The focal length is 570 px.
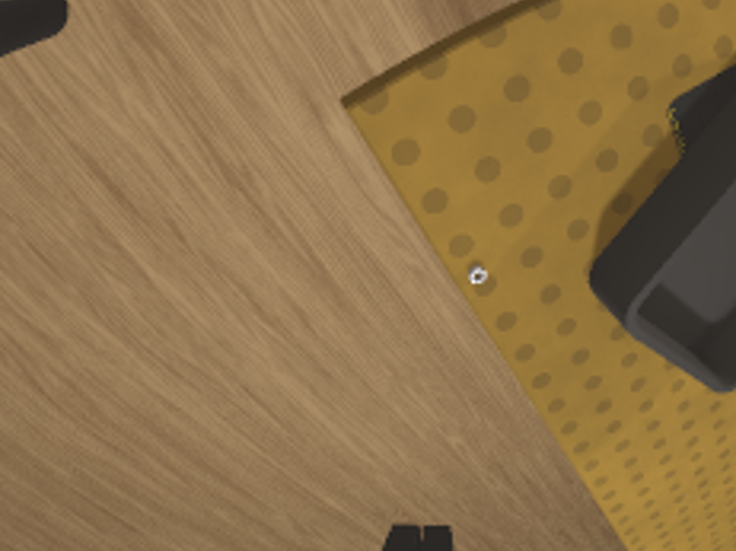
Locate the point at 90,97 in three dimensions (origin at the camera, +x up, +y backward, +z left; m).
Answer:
(0.352, -1.010, 0.555)

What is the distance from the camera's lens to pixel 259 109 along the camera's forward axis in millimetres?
1090

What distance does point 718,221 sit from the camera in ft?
1.16

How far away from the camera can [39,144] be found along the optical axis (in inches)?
40.54

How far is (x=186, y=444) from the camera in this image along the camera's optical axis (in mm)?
1463

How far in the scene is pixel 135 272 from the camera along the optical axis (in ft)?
3.96

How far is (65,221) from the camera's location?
3.665 feet

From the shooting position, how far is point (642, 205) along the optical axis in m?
0.34

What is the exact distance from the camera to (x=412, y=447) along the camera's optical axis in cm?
162.3

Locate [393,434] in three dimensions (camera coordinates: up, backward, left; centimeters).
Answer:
(-45.0, -158.2, -6.5)

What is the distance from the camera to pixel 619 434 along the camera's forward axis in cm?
45.7

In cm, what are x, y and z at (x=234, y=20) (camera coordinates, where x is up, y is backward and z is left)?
(47.4, -99.5, 27.0)
